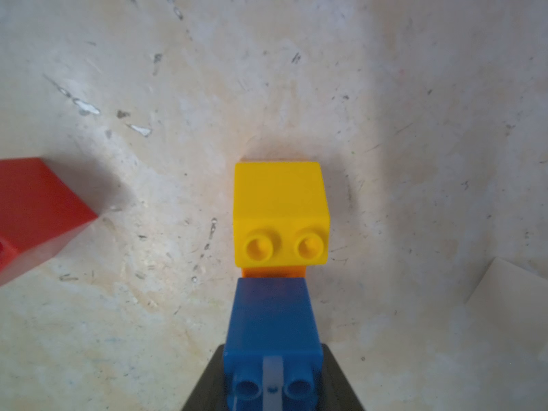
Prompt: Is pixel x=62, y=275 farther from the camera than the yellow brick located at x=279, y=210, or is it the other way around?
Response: Pixel x=62, y=275

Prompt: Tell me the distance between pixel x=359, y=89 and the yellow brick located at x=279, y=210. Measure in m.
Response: 0.065 m

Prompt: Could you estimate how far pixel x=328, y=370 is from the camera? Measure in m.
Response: 0.074 m

